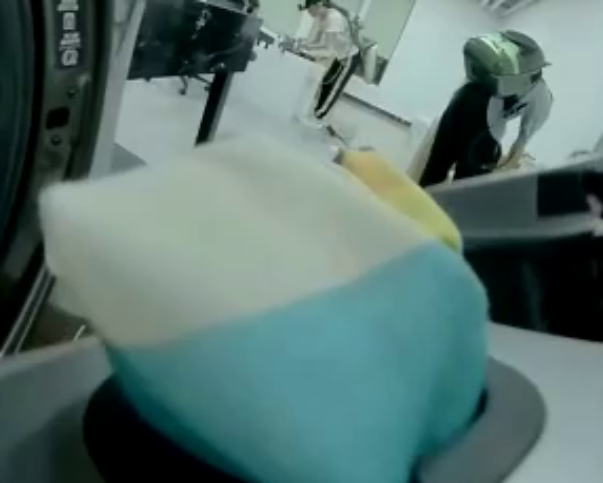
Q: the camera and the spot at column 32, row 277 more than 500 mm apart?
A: no
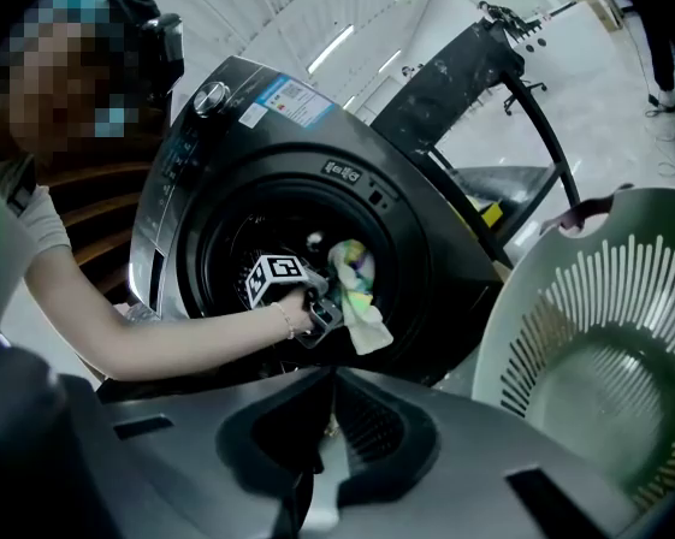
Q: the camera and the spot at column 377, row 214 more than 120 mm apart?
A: yes
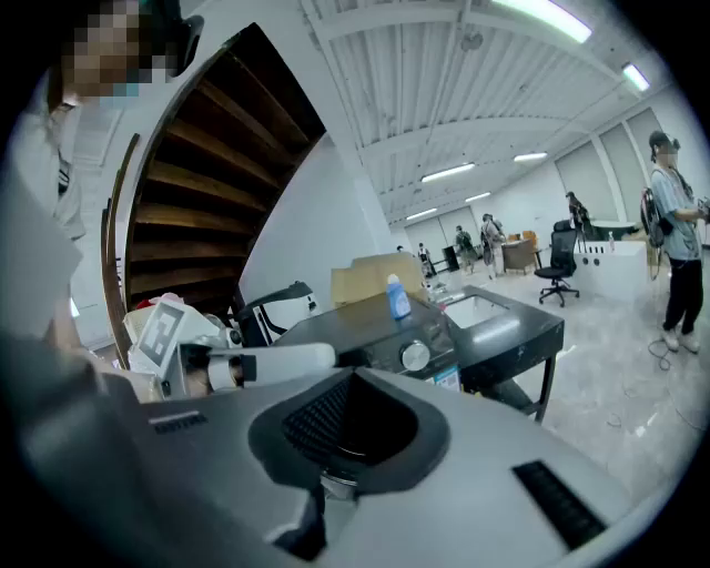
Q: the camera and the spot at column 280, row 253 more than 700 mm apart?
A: yes
